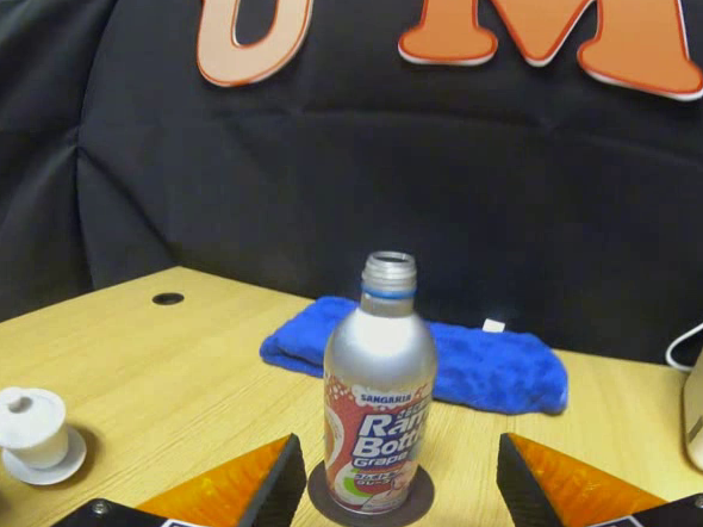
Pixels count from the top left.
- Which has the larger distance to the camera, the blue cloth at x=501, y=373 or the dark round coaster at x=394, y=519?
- the blue cloth
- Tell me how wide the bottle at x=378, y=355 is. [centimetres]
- 5.2 centimetres
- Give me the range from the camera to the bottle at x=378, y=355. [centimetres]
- 16.6 centimetres
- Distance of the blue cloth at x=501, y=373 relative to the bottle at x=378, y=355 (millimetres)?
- 251 millimetres
